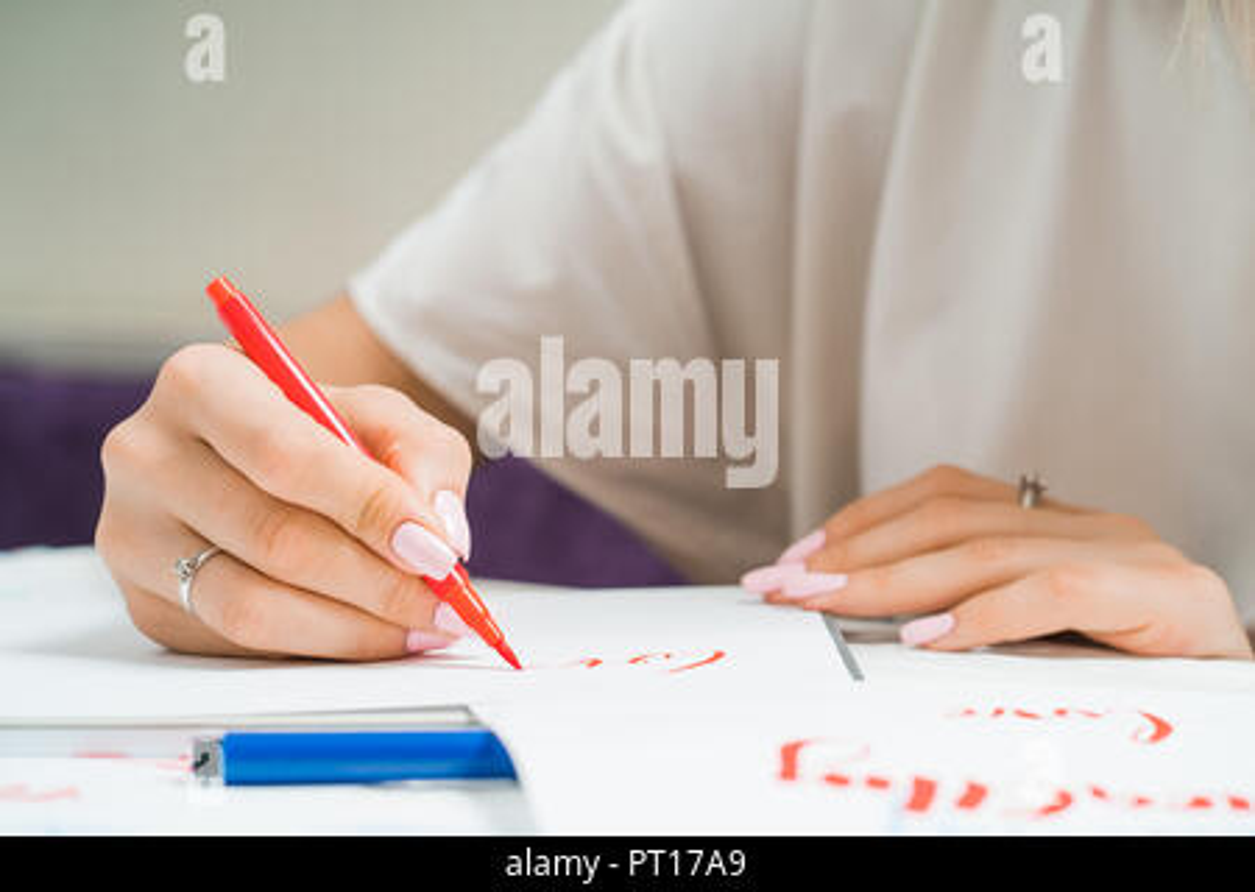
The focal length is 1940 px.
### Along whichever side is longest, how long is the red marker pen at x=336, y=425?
0.130 m

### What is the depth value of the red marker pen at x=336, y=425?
0.511 m

